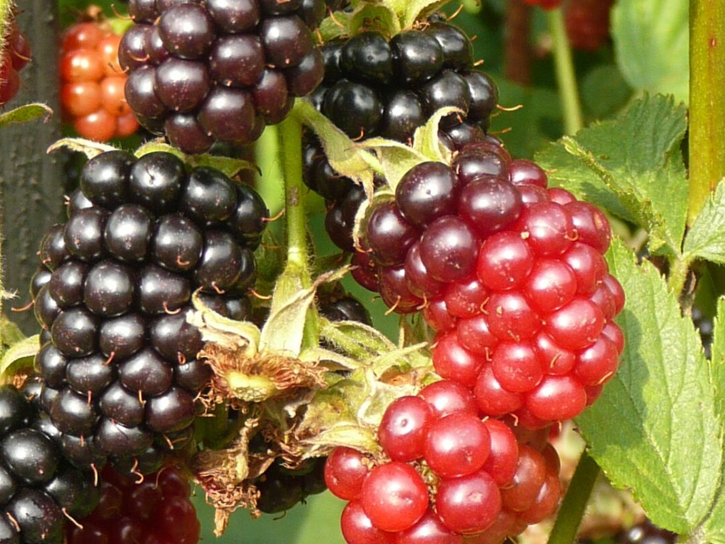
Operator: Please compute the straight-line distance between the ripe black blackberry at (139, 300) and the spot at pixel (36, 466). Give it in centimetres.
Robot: around 1.8 cm
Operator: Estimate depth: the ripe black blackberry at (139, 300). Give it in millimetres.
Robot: around 199 mm
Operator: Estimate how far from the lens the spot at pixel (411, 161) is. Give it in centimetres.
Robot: around 19.9 cm
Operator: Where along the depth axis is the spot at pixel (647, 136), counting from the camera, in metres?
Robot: around 0.251 m
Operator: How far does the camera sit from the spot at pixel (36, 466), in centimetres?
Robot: around 20.1 cm
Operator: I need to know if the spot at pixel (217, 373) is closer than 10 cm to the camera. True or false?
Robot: false
